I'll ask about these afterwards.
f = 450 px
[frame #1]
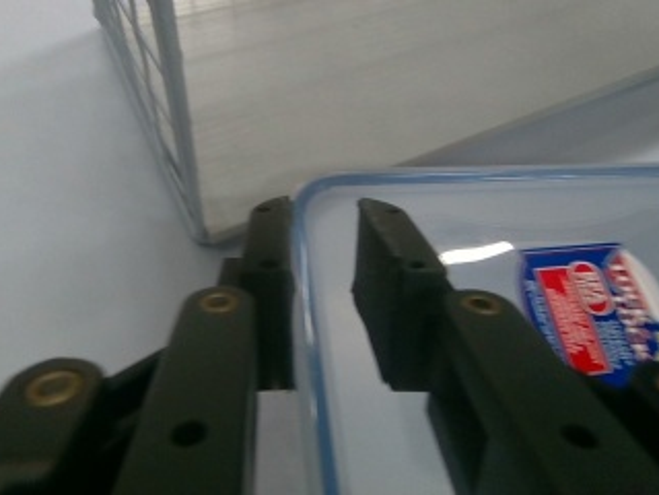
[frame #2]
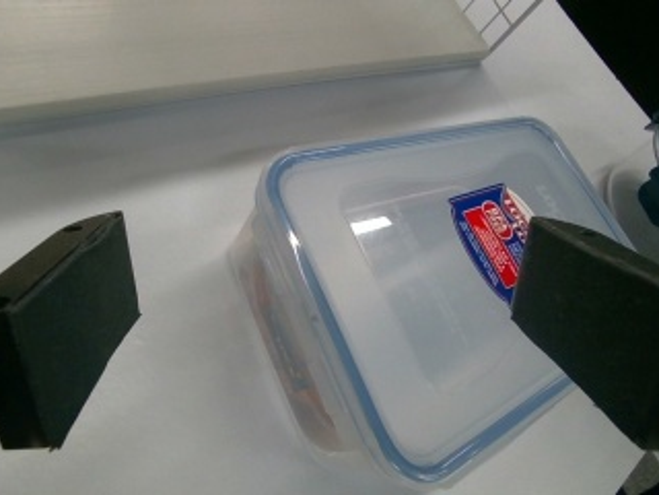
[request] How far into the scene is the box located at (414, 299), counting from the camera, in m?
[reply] 0.16 meters.
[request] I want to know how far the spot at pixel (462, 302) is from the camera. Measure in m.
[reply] 0.17 meters.
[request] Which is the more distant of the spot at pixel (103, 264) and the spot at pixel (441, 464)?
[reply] The spot at pixel (441, 464).
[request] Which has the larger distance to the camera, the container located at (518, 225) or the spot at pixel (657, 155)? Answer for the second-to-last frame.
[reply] The spot at pixel (657, 155).
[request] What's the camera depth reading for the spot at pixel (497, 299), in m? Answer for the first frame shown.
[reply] 0.08 meters.
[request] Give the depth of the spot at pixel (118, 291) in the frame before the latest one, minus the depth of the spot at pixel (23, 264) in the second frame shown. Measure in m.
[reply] 0.12 meters.
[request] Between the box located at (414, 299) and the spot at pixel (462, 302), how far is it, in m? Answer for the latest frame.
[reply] 0.02 meters.
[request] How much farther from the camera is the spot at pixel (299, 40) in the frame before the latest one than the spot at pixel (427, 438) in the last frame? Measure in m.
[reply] 0.11 meters.
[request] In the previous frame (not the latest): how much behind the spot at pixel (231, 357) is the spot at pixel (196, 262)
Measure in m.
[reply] 0.14 meters.
